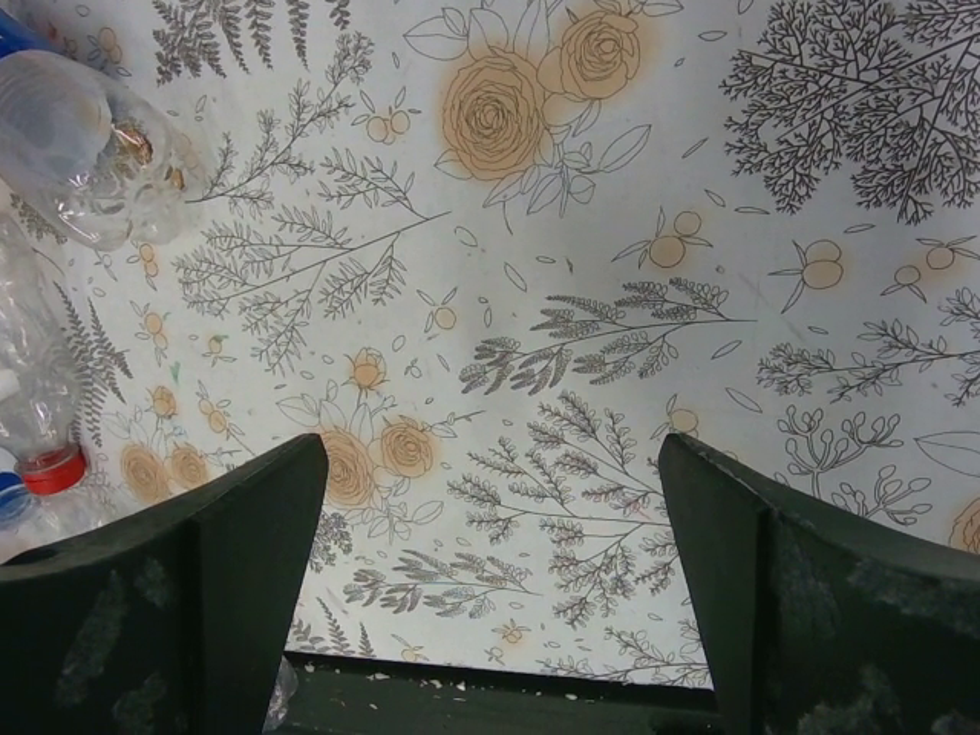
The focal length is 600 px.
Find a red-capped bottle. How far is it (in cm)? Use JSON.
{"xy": [46, 444], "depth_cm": 34.7}
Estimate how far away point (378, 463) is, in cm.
27.5
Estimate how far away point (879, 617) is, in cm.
6.5
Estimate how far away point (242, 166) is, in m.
0.260
